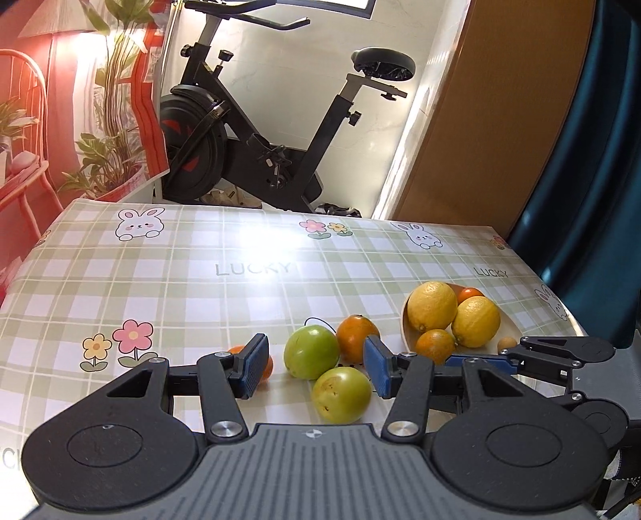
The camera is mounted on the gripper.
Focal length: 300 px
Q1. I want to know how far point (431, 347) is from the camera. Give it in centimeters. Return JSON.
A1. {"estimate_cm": 26.2}

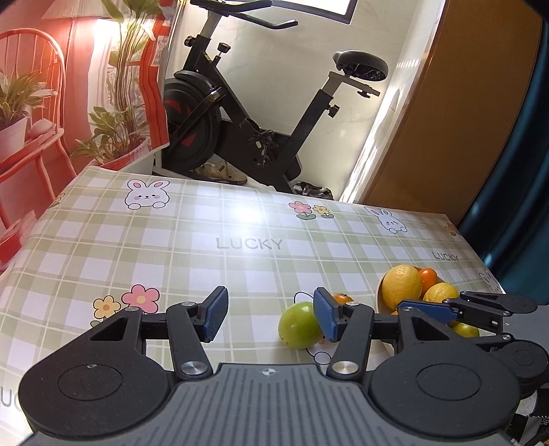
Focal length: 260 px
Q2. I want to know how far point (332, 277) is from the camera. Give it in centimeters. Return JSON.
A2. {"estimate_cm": 33.0}

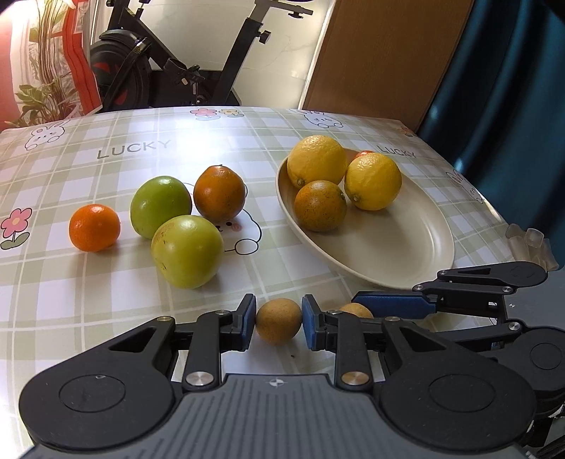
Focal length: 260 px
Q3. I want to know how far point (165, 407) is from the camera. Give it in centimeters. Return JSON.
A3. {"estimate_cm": 4.6}

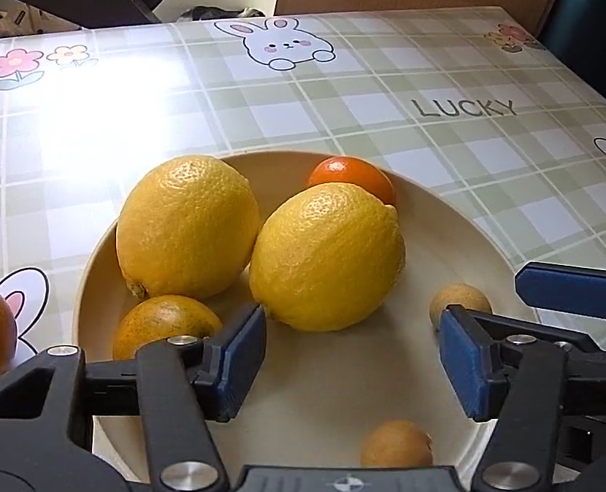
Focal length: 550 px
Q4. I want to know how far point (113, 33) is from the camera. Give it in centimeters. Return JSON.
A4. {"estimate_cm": 36.8}

